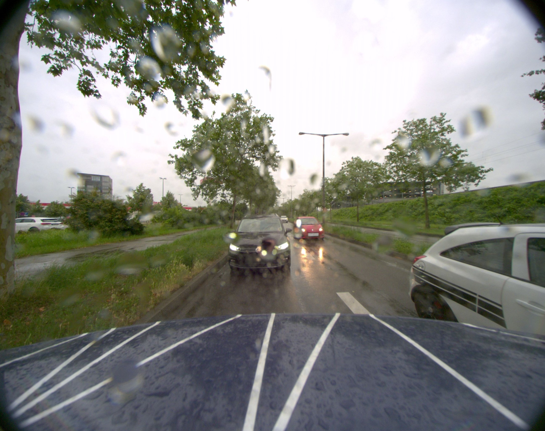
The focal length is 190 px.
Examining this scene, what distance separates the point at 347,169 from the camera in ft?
114

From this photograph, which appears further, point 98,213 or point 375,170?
point 375,170

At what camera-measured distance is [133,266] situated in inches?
221

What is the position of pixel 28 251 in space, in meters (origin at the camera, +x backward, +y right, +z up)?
(-8.52, -10.91, -1.52)

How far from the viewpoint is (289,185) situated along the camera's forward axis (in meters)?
54.3

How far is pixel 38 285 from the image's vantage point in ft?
10.5

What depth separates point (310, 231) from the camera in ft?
39.1

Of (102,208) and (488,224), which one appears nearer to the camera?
(102,208)

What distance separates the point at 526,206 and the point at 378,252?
27.0m

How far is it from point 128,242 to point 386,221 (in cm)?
4218

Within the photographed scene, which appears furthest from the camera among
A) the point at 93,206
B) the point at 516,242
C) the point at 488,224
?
the point at 488,224

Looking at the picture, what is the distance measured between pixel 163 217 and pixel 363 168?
30324 mm

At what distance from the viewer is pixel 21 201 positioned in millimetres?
32231

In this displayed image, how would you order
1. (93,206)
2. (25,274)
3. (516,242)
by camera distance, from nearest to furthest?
1. (516,242)
2. (25,274)
3. (93,206)

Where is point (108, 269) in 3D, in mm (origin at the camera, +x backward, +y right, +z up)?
(-4671, -4030, -1261)

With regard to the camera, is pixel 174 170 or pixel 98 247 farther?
pixel 174 170

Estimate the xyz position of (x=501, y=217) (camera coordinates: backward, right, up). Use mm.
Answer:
(-22361, 26660, -24)

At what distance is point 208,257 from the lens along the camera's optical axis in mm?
7064

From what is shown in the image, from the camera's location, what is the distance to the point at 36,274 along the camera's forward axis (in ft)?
10.7

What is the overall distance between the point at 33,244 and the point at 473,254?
15553mm

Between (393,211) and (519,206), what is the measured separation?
22.9 metres

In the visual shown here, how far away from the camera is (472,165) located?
16.1m

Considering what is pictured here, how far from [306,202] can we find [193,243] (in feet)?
222
